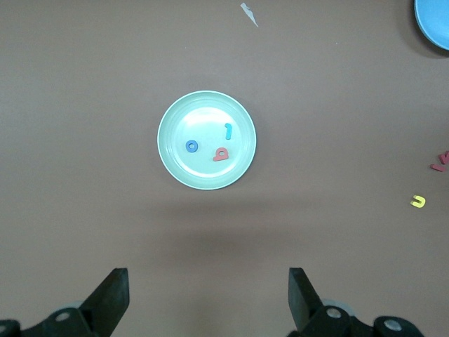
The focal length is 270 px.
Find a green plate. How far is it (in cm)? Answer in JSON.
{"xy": [175, 161], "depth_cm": 56.3}
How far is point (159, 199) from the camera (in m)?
0.59
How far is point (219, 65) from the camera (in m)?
0.55
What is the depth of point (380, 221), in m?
0.59
